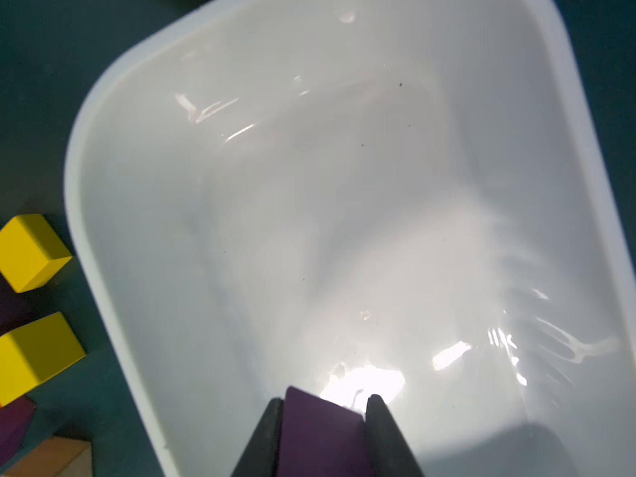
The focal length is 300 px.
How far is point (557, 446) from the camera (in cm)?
14.0
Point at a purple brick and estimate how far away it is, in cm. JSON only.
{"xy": [326, 453], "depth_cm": 7.4}
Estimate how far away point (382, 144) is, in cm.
15.0
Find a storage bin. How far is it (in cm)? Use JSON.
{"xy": [110, 129], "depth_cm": 10.8}
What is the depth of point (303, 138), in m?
0.15
